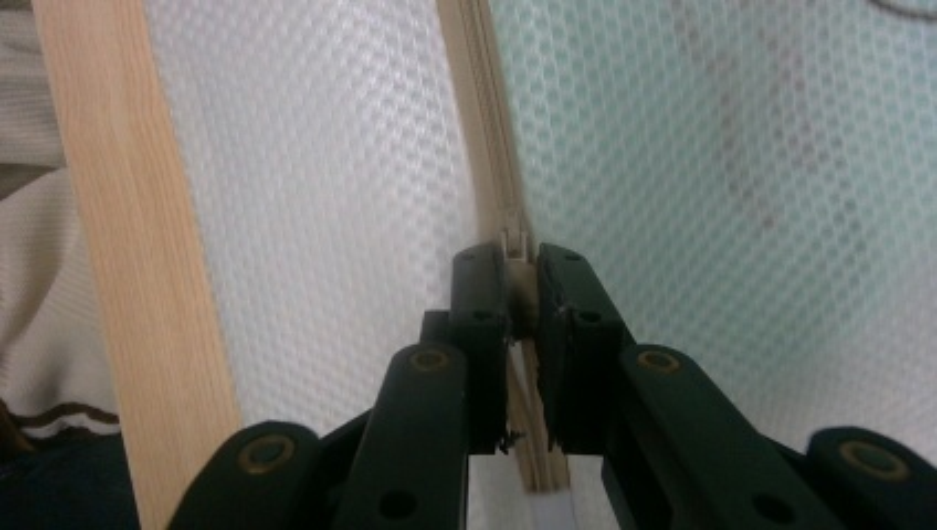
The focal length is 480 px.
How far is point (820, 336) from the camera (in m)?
0.137
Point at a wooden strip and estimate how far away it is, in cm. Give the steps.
Pixel: (133, 221)
Opposite edges: (94, 266), (200, 243)
Apparent size = √((200 - 94)² + (266 - 243)²) = 108 px
Actual size ≈ 3.7 cm
Distance = focal length × actual size / apparent size = 480 × 3.7 / 108 = 16.4 cm
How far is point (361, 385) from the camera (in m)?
0.148
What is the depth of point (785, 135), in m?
0.129
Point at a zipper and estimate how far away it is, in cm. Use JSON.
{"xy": [480, 109], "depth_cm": 11.4}
